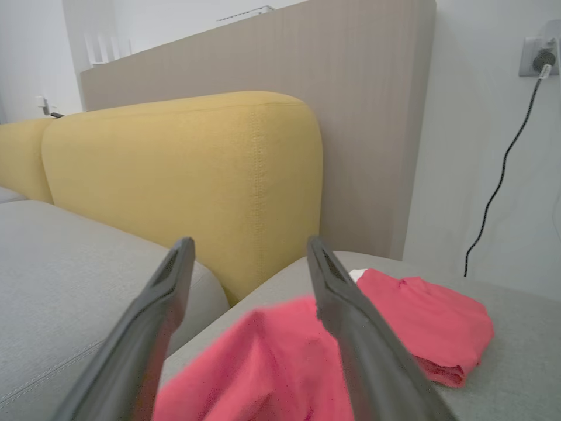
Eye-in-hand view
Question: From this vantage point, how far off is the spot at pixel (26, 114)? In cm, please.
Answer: 180.3 centimeters.

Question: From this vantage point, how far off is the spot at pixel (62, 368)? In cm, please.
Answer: 32.8 centimeters.

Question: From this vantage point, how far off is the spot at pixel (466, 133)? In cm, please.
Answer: 84.9 centimeters.

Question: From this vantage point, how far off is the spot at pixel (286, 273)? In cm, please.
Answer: 51.5 centimeters.

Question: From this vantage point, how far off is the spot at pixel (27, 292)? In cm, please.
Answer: 41.7 centimeters.

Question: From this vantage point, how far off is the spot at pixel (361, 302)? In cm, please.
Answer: 7.8 centimeters.

